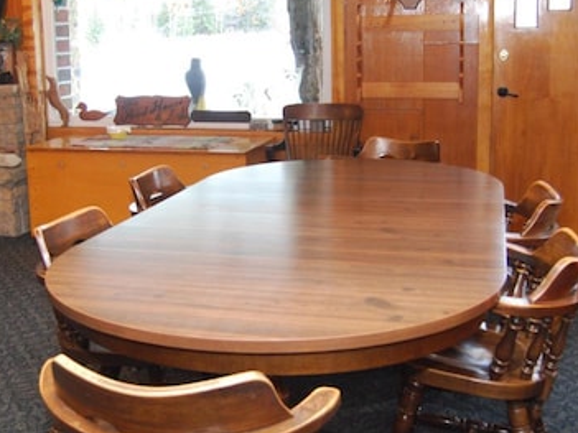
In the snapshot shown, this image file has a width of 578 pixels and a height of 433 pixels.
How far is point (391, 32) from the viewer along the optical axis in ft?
16.0

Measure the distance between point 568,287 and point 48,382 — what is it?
1.26 m

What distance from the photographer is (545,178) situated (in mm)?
4879

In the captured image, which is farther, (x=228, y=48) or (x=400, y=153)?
(x=228, y=48)

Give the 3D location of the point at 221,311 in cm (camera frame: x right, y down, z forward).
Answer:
(-14, 20, 167)

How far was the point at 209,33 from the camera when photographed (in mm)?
5365

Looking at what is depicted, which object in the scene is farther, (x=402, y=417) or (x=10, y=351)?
(x=10, y=351)

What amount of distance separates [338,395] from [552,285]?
0.78 meters

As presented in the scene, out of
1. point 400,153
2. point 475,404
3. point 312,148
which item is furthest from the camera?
point 312,148

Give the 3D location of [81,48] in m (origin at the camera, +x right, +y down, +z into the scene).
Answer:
(-1.54, -1.24, 5.65)

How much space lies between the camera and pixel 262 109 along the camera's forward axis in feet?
17.5

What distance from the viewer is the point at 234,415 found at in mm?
1292

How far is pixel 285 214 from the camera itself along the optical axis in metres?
2.54

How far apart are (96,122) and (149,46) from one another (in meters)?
0.68

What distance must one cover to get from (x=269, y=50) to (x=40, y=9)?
1.71 meters

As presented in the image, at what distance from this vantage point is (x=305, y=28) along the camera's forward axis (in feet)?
16.7

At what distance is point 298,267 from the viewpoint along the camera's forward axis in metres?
1.98

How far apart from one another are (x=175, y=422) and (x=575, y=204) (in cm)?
409

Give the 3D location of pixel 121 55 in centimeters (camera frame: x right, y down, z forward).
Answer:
(-122, -118, 558)

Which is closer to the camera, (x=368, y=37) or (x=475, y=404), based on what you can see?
(x=475, y=404)

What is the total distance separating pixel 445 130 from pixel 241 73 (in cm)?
145

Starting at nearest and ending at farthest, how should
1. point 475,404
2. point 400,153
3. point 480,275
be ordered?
point 480,275 → point 475,404 → point 400,153

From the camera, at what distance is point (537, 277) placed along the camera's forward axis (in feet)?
7.72
